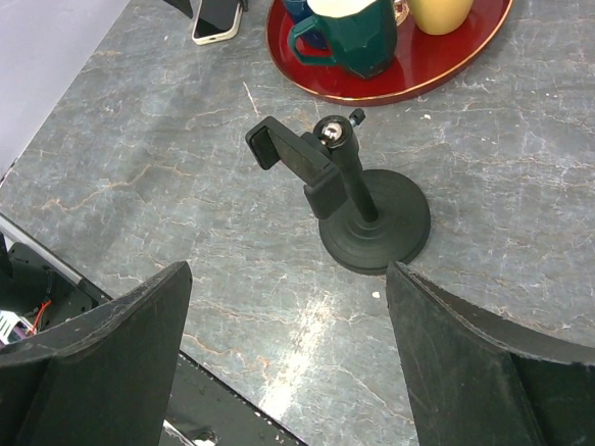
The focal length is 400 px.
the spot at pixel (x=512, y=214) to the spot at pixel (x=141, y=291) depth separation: 0.26 m
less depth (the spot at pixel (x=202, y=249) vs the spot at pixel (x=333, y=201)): the spot at pixel (x=333, y=201)
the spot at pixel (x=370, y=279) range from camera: 0.40 m
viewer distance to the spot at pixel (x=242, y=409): 0.39 m
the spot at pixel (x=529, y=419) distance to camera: 0.06 m
